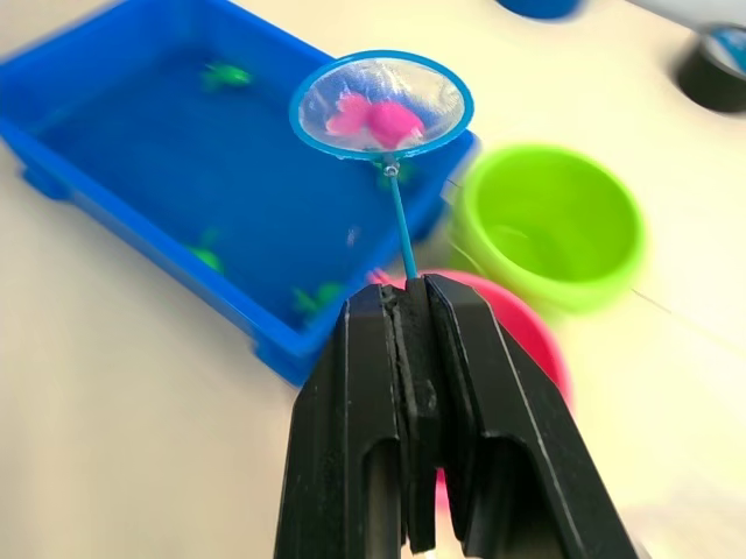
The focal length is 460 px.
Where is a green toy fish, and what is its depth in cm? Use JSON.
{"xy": [222, 75], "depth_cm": 40.9}
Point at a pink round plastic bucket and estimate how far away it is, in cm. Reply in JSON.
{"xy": [516, 317], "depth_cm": 26.1}
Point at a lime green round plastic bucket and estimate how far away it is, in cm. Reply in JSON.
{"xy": [548, 224], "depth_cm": 34.5}
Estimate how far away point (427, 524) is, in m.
0.068
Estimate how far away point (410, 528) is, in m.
0.066
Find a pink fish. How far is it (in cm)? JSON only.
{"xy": [392, 125], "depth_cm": 19.4}
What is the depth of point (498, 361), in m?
0.064
